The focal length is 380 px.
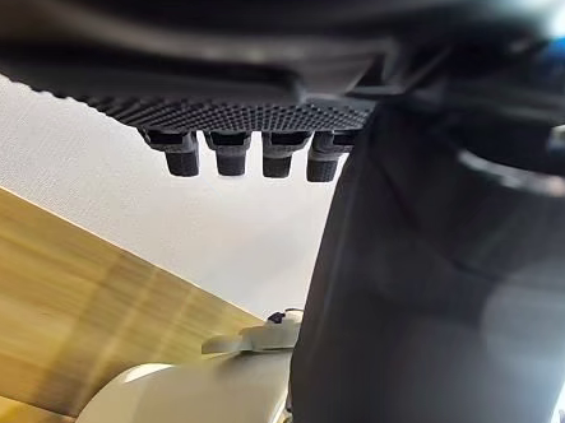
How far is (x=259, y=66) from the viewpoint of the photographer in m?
0.051

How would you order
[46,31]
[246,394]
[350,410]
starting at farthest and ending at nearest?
[246,394] → [350,410] → [46,31]

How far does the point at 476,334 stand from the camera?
2.08 inches

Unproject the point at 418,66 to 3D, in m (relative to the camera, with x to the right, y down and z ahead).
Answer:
(0.018, -0.020, 0.052)

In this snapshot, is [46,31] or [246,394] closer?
[46,31]

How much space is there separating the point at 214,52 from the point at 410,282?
0.042 m

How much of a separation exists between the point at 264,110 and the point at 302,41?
2.2cm

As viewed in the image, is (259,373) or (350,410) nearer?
(350,410)

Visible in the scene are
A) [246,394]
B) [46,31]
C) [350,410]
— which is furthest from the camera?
[246,394]

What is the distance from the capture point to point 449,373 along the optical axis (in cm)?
5.5

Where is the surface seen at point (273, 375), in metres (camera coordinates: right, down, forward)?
(-0.003, 0.055, 0.129)

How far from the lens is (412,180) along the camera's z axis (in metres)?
0.055

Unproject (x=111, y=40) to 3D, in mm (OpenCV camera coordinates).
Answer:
(-21, -22, 45)

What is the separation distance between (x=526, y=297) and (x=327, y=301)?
2.8 centimetres

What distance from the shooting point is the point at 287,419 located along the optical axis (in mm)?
118

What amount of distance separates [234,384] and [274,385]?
0.025 meters

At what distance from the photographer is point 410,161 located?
55 mm

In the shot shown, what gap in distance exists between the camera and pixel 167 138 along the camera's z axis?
11.1cm

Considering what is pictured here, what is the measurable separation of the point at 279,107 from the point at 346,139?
0.110ft

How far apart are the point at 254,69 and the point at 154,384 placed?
0.520 ft

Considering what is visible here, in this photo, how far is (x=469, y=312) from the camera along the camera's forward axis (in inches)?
2.06

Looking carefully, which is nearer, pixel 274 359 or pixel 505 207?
pixel 505 207

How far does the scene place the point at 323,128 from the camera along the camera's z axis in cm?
7.9
